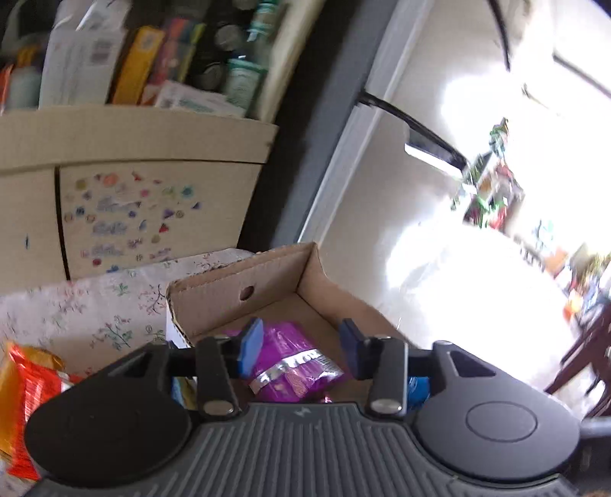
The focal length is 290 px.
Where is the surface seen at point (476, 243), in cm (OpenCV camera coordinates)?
(187.0, -14.0, 265.1)

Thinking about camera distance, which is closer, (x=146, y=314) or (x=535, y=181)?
(x=146, y=314)

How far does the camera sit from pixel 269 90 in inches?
13.05

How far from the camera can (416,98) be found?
33.2 centimetres

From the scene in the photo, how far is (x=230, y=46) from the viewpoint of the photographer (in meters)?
0.300

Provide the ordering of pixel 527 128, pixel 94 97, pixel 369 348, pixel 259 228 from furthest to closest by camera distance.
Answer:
pixel 527 128 > pixel 259 228 > pixel 94 97 > pixel 369 348

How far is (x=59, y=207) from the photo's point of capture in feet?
0.705

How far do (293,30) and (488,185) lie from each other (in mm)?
3853

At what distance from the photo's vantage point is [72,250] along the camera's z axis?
0.818 feet

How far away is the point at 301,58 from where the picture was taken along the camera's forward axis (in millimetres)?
386

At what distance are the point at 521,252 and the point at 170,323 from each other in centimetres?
448.7

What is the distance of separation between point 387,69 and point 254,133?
0.635ft

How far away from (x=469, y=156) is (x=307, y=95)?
0.534m

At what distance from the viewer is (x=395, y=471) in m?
0.040

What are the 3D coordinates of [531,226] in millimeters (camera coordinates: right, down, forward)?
(3430, -445, 3207)

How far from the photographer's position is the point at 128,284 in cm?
30.5

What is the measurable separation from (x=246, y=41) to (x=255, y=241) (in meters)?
0.349

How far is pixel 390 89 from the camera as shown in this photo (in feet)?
0.973

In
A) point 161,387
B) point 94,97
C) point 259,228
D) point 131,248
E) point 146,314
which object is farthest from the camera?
point 259,228

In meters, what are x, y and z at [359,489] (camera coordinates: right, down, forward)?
(0.010, 0.041, 0.036)

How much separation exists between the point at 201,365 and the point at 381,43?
0.424m

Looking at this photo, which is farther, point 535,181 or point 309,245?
point 535,181

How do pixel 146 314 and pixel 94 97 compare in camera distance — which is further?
pixel 146 314
